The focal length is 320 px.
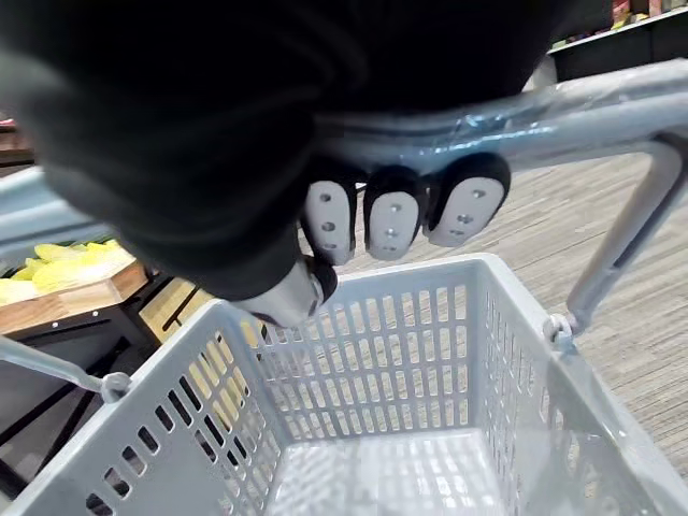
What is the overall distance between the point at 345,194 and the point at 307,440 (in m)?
0.366

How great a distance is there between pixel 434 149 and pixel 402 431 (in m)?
0.351

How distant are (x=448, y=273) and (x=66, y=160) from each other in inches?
10.63

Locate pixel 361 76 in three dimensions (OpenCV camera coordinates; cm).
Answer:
(0.5, -3.6, 6.0)

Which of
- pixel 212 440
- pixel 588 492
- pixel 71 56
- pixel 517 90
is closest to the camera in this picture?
pixel 71 56

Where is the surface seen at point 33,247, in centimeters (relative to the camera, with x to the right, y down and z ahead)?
(-8.7, -0.7, 9.3)

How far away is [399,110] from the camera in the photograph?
66 millimetres

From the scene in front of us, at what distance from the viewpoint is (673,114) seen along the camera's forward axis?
57 mm

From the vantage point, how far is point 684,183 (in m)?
0.063

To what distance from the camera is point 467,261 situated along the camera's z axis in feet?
0.891

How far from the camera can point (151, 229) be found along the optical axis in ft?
0.191

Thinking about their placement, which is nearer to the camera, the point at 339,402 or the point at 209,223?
the point at 209,223

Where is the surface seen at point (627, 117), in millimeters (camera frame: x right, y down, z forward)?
(53, -28, 58)

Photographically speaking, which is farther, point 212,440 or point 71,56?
point 212,440

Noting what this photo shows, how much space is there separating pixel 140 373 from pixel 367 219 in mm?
222

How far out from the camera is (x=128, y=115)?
0.044 m

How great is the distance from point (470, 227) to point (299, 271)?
45mm

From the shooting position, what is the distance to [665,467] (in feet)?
0.263

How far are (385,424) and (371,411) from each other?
0.023 metres

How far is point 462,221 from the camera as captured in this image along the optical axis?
8.1 centimetres

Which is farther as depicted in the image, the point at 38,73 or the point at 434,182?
the point at 434,182

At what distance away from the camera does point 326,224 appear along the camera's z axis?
84 mm

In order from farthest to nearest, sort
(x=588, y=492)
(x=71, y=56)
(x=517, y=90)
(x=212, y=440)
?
1. (x=212, y=440)
2. (x=588, y=492)
3. (x=517, y=90)
4. (x=71, y=56)
